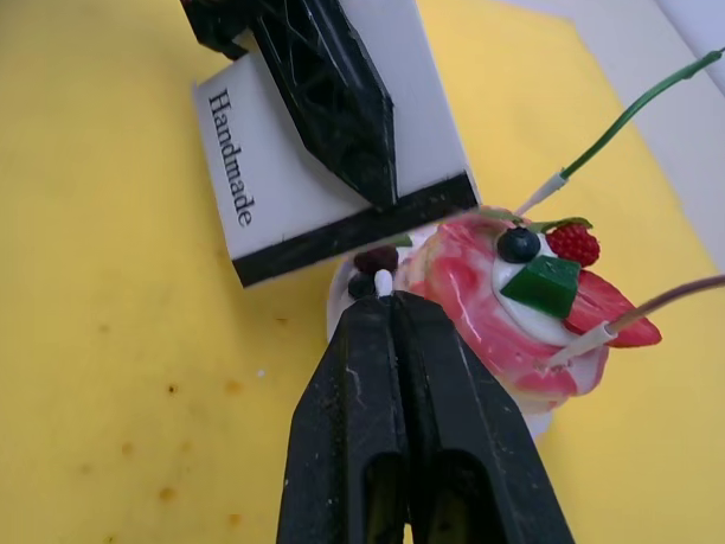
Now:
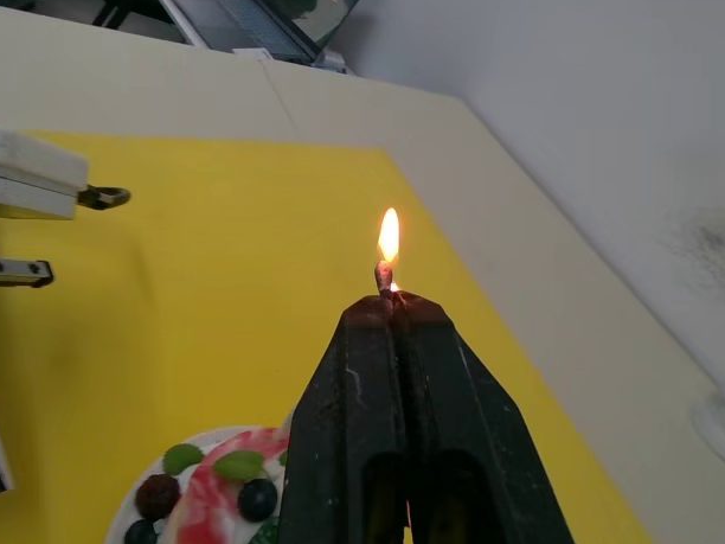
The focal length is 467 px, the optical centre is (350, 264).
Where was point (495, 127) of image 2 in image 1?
[683, 34]
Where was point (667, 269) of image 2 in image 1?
out of view
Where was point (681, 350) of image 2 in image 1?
out of view
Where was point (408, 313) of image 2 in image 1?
on the gripper
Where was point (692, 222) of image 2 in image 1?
out of view
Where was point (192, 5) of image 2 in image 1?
out of view
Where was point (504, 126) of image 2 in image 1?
[695, 33]
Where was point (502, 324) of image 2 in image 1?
[697, 234]
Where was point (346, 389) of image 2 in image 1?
on the gripper
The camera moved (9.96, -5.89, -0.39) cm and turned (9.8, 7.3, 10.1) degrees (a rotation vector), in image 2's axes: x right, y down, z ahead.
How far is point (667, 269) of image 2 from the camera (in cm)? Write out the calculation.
In image 1: out of view, so can't triangulate
Depth ≈ 59.8 cm
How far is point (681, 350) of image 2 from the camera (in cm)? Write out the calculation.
In image 1: out of view, so can't triangulate
Depth ≈ 53.2 cm
